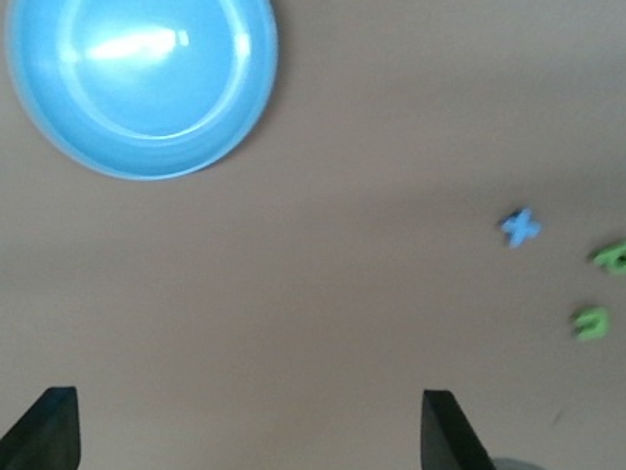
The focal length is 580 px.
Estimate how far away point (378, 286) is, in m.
0.504
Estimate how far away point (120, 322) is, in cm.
51.7
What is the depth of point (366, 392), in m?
0.529
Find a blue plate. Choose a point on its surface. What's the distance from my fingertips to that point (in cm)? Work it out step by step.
Where the fingertips would meet: at (249, 421), depth: about 16.4 cm
Blue plate: at (143, 38), depth: about 45.2 cm
Ahead = object depth - fingertip depth = 45.2 - 16.4 = 28.8 cm
Right of the fingertips: about -10.1 cm
Down from the fingertips: about -19.1 cm
Straight-line distance = sqrt(ahead^2 + right^2 + down^2) = sqrt(28.8^2 + (-10.1)^2 + (-19.1)^2) = 36.0 cm
